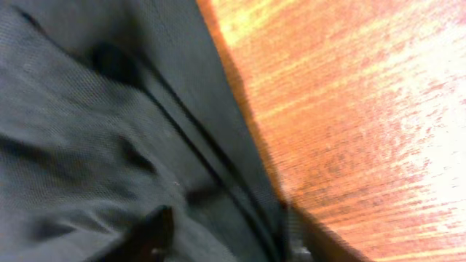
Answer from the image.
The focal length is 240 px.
[INFO] sideways offset of the black fabric located at column 127, row 143 from fingertips (inches; count right as positive): -1.8
[INFO] sensor-to-black fabric located at column 127, row 143 distance (inches): 4.0
[INFO] TCP vertical move in camera frame for the black fabric located at column 127, row 143: up
